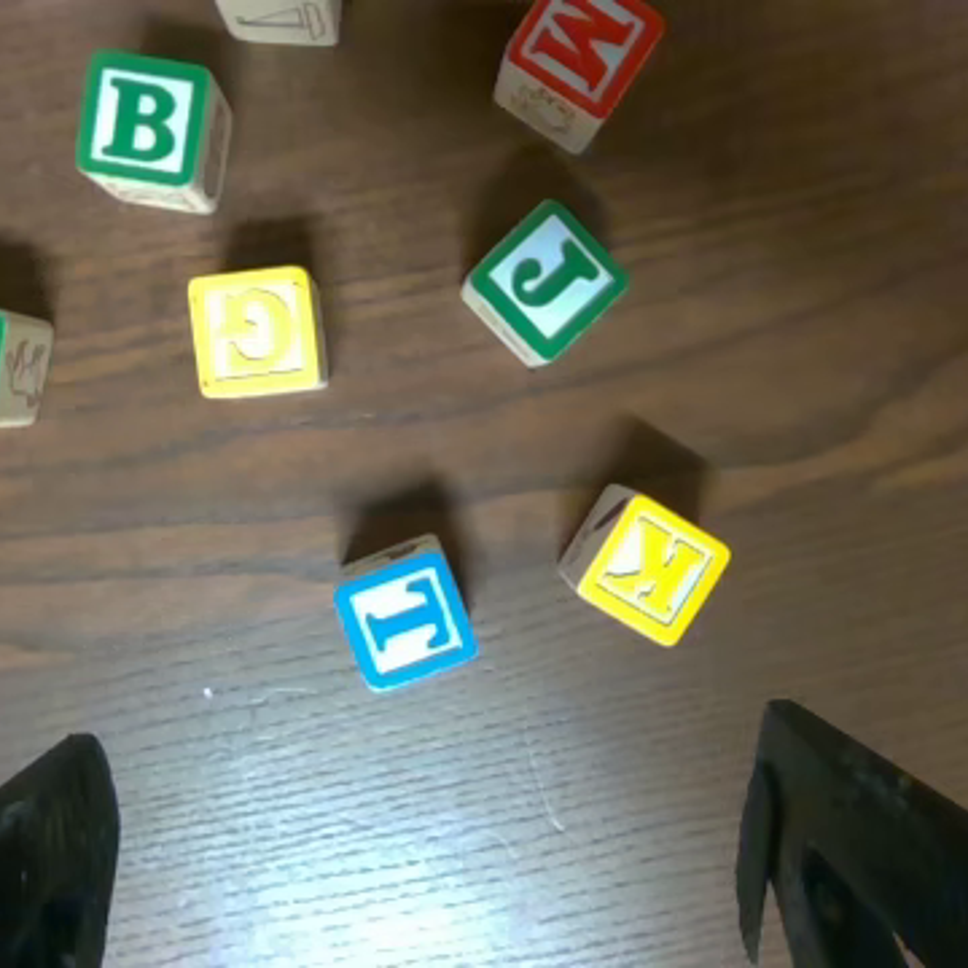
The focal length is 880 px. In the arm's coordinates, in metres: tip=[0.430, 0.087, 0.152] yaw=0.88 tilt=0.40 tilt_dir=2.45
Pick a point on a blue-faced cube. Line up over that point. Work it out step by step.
Blue-faced cube: at (399, 595)
Where the gripper would land: (411, 604)
Error right in the image ≈ -0.003 m
Error up in the image ≈ 0.002 m
Image right, in the arm's axes = (cos(yaw), sin(yaw)) = (cos(0.88), sin(0.88)) = (0.637, 0.771)
Image up, in the arm's axes = (-sin(yaw), cos(yaw)) = (-0.771, 0.637)
Move = error right · image right + error up · image up = -0.003 · (0.637, 0.771) + 0.002 · (-0.771, 0.637) = (-0.003, -0.001) m
Goal = tip + move = (0.430, 0.087) + (-0.003, -0.001) = (0.427, 0.086) m
Distance to move = √((-0.003)² + (-0.001)²) = 0.003 m
Lined up before the move (within 0.02 m)? 0.003 < 0.02, so yes
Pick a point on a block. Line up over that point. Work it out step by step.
Block: at (547, 280)
Where the gripper would land: (411, 604)
Error right in the image ≈ 0.033 m
Error up in the image ≈ 0.082 m
Image right, in the arm's axes = (cos(yaw), sin(yaw)) = (cos(0.88), sin(0.88)) = (0.637, 0.771)
Image up, in the arm's axes = (-sin(yaw), cos(yaw)) = (-0.771, 0.637)
Move = error right · image right + error up · image up = 0.033 · (0.637, 0.771) + 0.082 · (-0.771, 0.637) = (-0.042, 0.078) m
Goal = tip + move = (0.430, 0.087) + (-0.042, 0.078) = (0.388, 0.165) m
Distance to move = √((-0.042)² + 0.078²) = 0.089 m
Lined up before the move (within 0.02 m)? 0.089 ≥ 0.02, so no
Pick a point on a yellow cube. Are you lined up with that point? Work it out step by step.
Yellow cube: at (254, 307)
Where the gripper would land: (411, 604)
Error right in the image ≈ -0.040 m
Error up in the image ≈ 0.075 m
Image right, in the arm's axes = (cos(yaw), sin(yaw)) = (cos(0.88), sin(0.88)) = (0.637, 0.771)
Image up, in the arm's axes = (-sin(yaw), cos(yaw)) = (-0.771, 0.637)
Move = error right · image right + error up · image up = -0.040 · (0.637, 0.771) + 0.075 · (-0.771, 0.637) = (-0.083, 0.017) m
Goal = tip + move = (0.430, 0.087) + (-0.083, 0.017) = (0.347, 0.104) m
Distance to move = √((-0.083)² + 0.017²) = 0.085 m
Lined up (within 0.02 m)? 0.085 ≥ 0.02, so no
